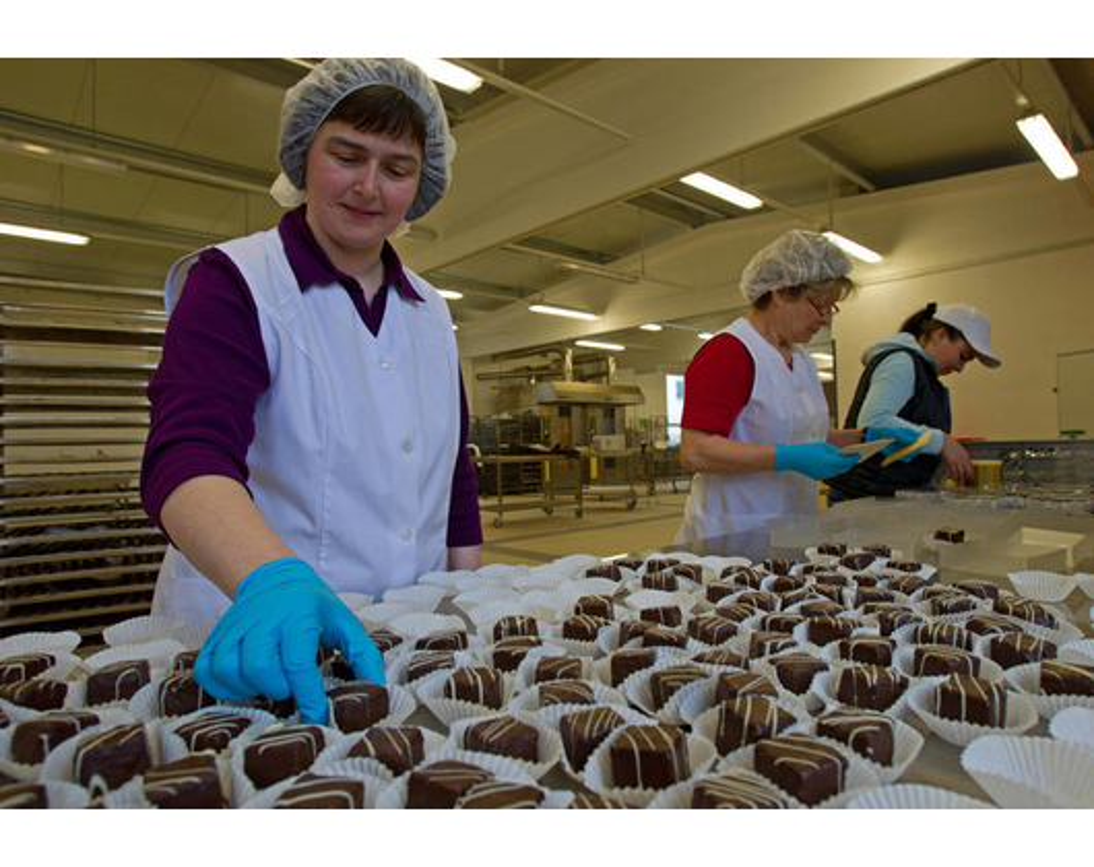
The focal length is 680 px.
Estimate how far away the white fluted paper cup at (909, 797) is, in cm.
53.8
